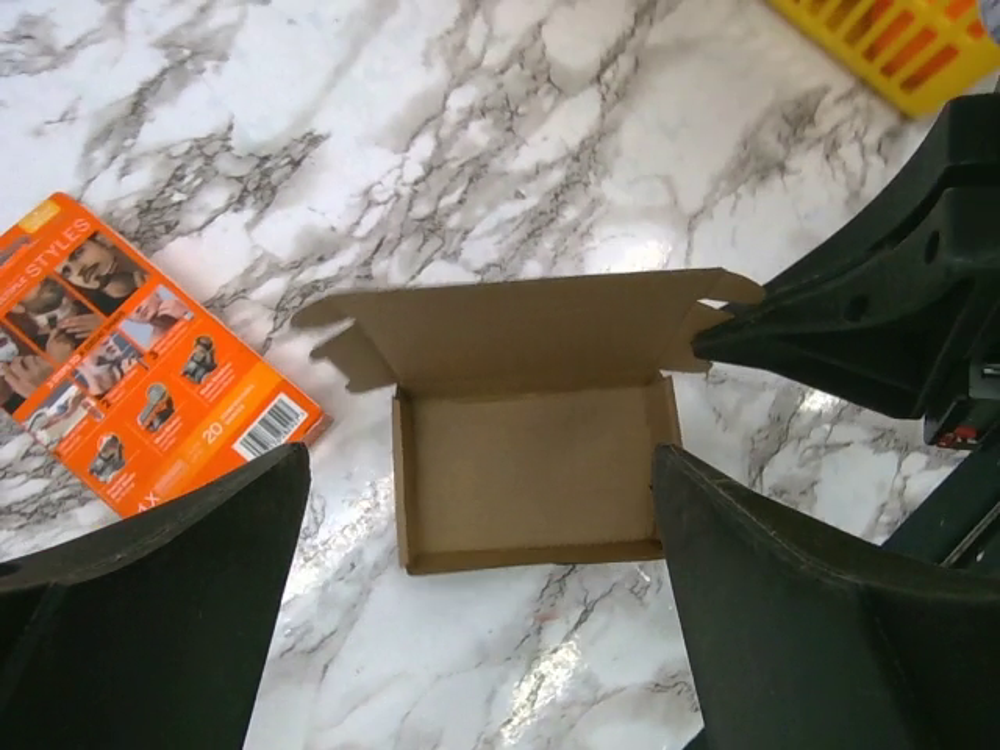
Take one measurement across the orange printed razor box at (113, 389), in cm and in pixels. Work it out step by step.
Actual size ≈ 9.8 cm
Edge pixels: (56, 456), (192, 298)
Apparent size = sqrt((192 - 56)^2 + (456 - 298)^2) = 208 px
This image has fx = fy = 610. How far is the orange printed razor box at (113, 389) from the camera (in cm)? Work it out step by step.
Distance = focal length * actual size / apparent size = 610 * 9.8 / 208 = 28.7 cm
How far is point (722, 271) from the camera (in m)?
0.195
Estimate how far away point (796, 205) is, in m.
0.359
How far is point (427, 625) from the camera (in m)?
0.305
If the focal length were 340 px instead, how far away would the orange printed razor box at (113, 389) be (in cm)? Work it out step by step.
Distance = focal length * actual size / apparent size = 340 * 9.8 / 208 = 16.0 cm
